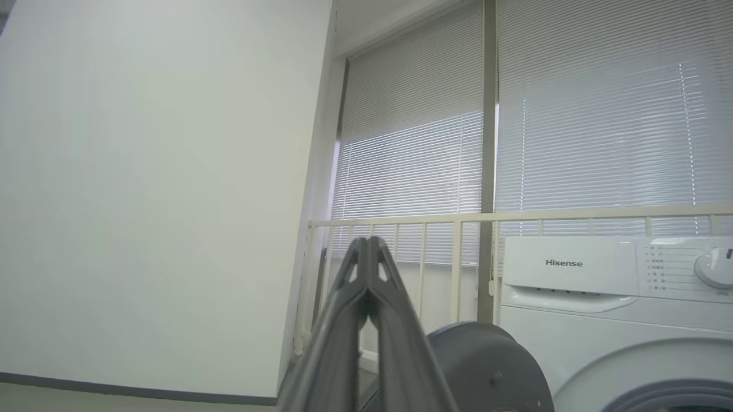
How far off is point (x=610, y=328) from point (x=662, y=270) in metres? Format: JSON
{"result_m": 0.112}

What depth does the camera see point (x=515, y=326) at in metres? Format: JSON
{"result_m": 0.478}

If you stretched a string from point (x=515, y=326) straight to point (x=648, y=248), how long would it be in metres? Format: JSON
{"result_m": 0.234}

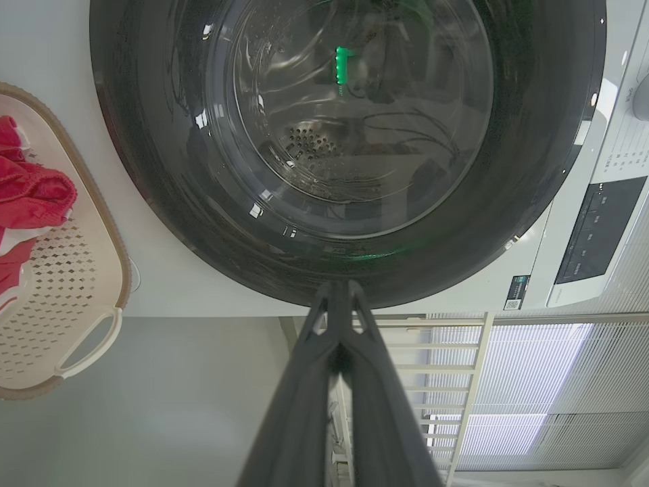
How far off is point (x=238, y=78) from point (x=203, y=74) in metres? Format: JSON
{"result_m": 0.036}

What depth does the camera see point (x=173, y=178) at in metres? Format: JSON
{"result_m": 0.358}

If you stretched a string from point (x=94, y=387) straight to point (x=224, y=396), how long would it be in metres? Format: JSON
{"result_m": 0.538}

